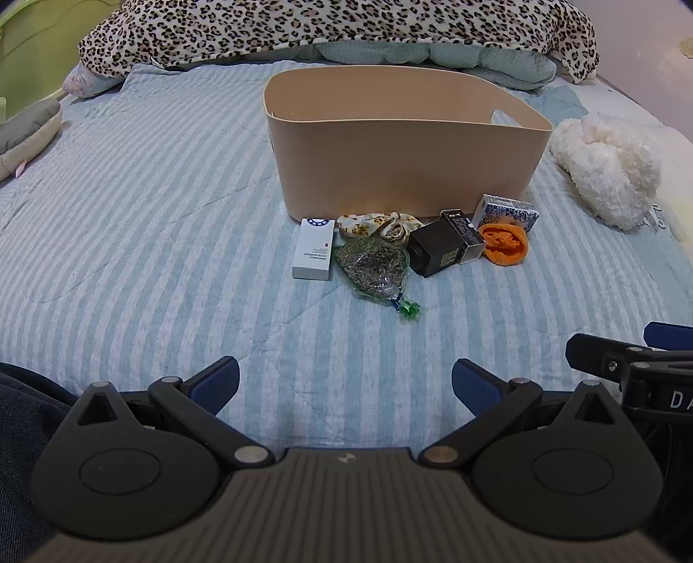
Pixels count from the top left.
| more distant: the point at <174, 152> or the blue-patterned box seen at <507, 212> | The point at <174, 152> |
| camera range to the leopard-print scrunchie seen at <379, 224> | 10.3 inches |
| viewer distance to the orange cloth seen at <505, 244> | 11.5 inches |
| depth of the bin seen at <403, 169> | 10.5 inches |
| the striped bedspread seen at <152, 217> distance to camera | 12.6 inches |
